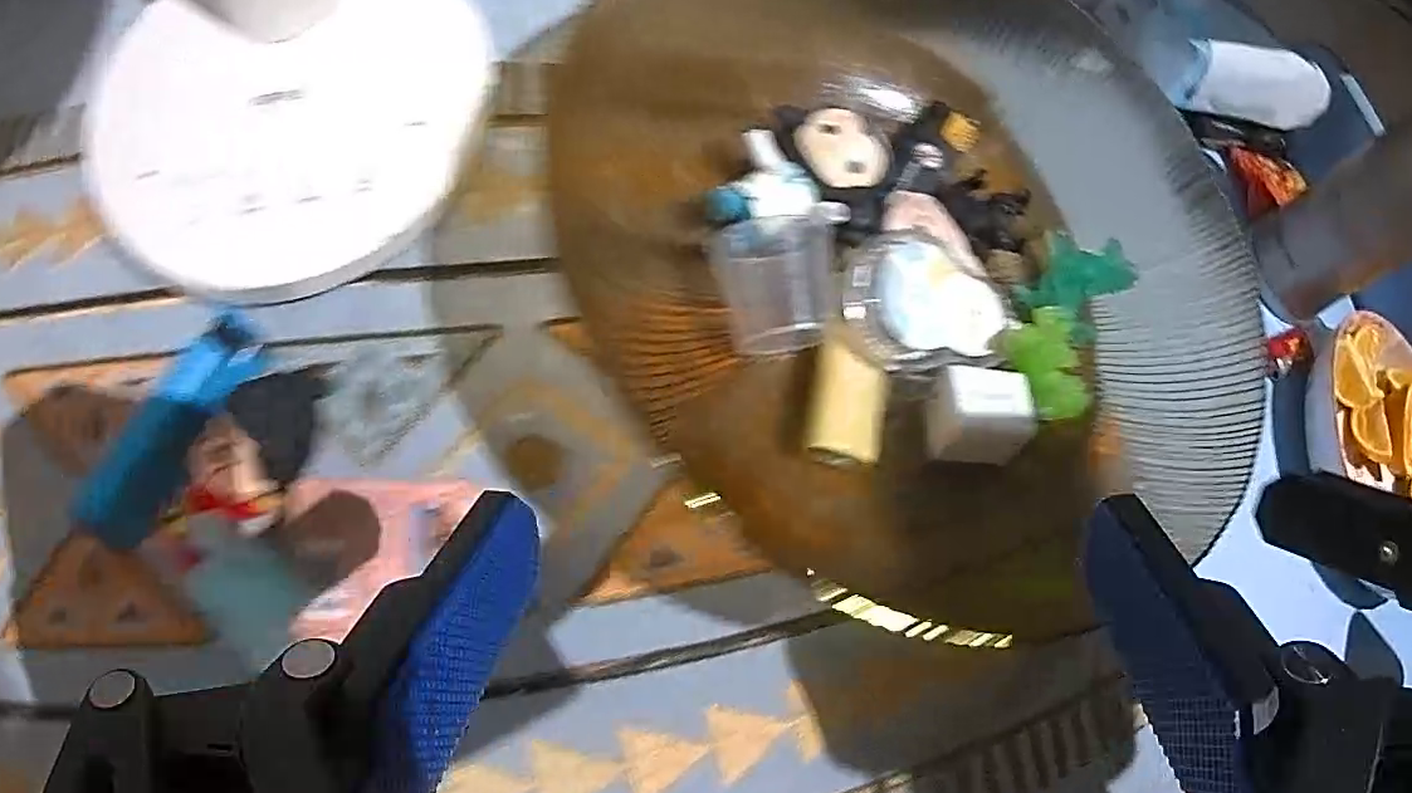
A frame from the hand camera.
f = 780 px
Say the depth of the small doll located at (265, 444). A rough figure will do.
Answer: 0.16 m from the camera.
